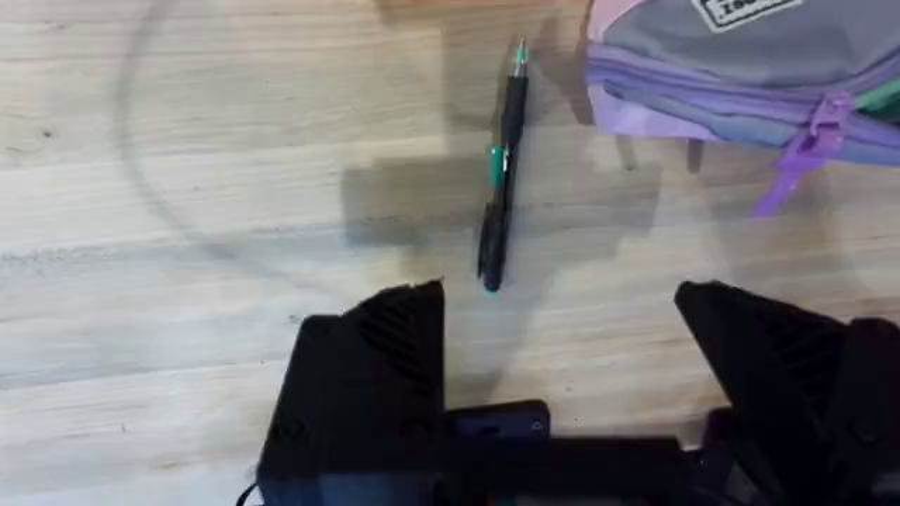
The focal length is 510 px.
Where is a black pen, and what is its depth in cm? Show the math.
Position in the image: (504, 153)
Endpoints: (487, 288), (520, 41)
Size in the image = sqrt((520 - 487)**2 + (288 - 41)**2) = 249 px
True size ~ 14.1 cm
Distance = focal length * true size / size in the image = 510 * 14.1 / 249 = 28.9 cm
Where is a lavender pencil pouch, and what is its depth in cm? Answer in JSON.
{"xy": [764, 72], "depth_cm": 20.3}
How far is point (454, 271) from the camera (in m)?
0.322
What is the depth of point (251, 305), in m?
0.317
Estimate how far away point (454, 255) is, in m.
0.317
